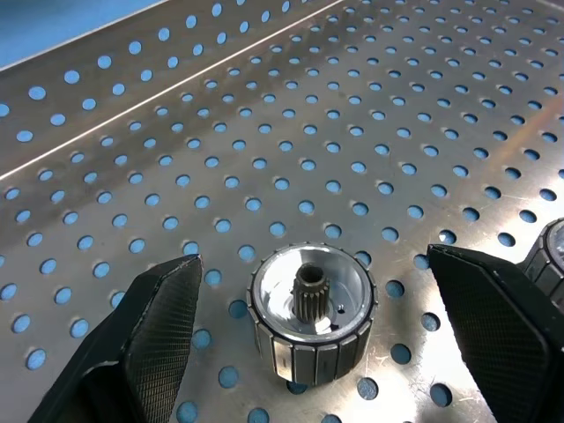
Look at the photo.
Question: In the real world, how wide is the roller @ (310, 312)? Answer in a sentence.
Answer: The roller @ (310, 312) is roughly 3.4 cm across.

